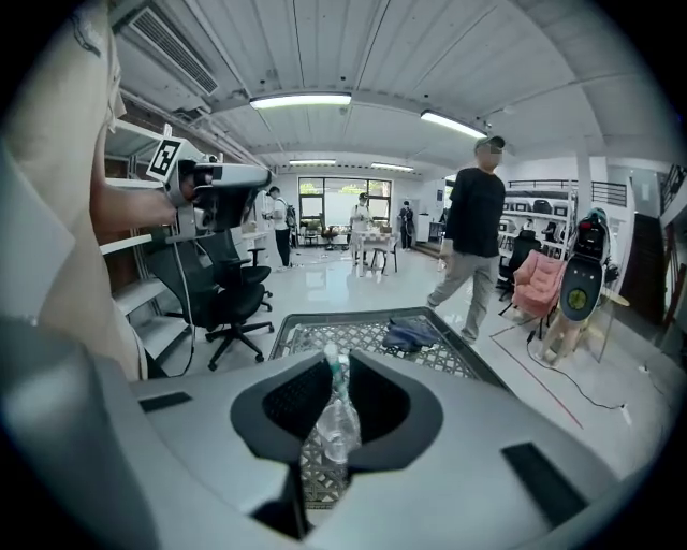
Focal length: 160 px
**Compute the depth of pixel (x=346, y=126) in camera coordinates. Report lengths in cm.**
I'd estimate 252.2 cm.

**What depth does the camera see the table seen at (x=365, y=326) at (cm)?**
It's 59.5 cm away.

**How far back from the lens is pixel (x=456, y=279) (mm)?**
Around 1154 mm.

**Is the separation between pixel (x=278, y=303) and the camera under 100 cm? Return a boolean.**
False

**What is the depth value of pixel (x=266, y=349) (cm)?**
Looks like 135.7 cm.

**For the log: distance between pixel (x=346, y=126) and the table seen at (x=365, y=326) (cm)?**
~362.0 cm

